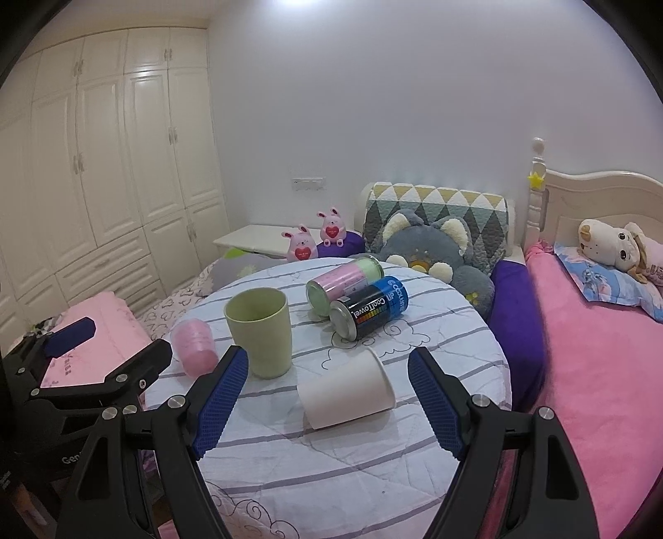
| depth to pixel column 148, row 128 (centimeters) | 126.8 |
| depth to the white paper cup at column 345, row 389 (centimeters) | 22.8 |
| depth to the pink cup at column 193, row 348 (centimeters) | 29.7 |
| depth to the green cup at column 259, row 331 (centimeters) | 26.9 |
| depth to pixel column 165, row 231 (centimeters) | 165.8 |
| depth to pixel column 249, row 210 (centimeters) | 192.7 |
